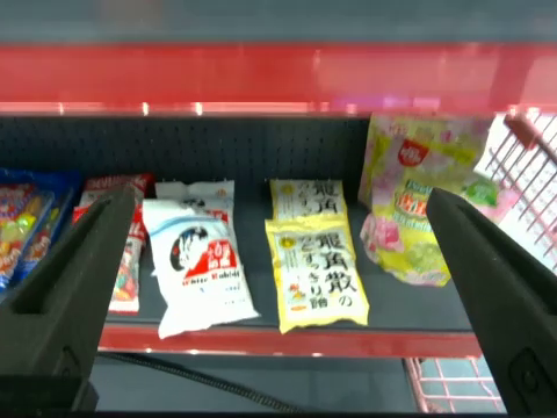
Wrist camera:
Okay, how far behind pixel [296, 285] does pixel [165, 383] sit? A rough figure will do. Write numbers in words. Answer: Twenty-one centimetres.
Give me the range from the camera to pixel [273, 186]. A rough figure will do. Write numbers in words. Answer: Fifty-nine centimetres.
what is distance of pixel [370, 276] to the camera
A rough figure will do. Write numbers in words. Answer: Fifty-one centimetres.
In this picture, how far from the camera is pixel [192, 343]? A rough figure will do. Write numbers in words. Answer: Forty-five centimetres.
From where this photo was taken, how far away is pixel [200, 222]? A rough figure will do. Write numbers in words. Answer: Forty-eight centimetres.
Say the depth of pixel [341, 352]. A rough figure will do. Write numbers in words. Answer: Forty-six centimetres.
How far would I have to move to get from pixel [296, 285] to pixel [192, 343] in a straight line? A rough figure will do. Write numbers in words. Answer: Fourteen centimetres.
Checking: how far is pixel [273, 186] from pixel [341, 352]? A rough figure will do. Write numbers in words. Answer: Twenty-six centimetres.
